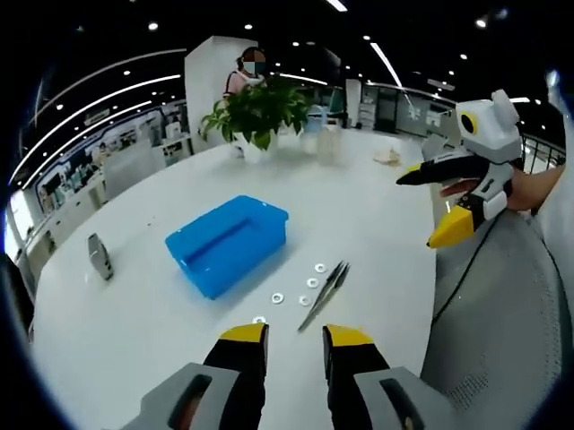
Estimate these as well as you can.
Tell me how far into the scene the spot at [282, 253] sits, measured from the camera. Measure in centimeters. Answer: 29.3cm
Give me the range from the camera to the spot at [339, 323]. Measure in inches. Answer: 7.8in
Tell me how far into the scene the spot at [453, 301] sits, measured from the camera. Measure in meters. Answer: 0.188m
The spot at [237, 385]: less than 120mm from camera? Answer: Yes
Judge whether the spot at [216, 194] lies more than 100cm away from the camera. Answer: No
